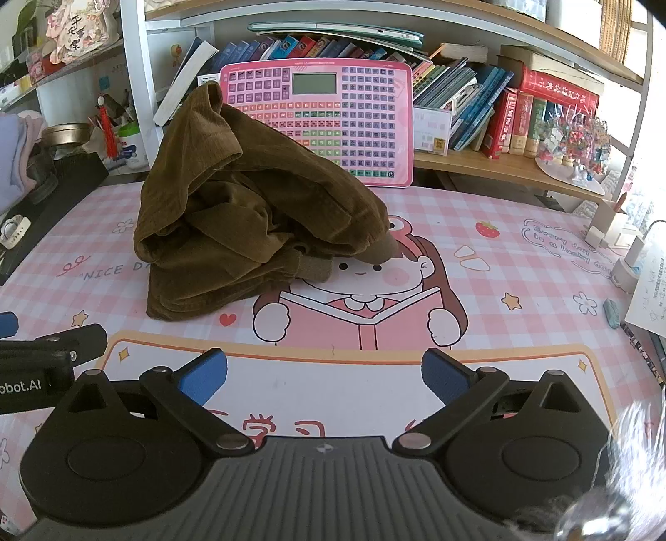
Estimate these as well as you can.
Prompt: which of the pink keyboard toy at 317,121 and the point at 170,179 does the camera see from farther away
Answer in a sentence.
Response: My answer is the pink keyboard toy at 317,121.

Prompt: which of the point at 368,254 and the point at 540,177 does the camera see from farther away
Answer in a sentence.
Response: My answer is the point at 540,177.

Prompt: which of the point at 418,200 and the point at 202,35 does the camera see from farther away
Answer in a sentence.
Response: My answer is the point at 202,35.

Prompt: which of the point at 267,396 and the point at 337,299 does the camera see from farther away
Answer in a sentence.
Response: My answer is the point at 337,299.

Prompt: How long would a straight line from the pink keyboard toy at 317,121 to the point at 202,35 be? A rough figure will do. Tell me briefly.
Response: Approximately 18 inches.

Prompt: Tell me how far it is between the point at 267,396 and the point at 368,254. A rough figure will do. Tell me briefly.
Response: roughly 7 inches

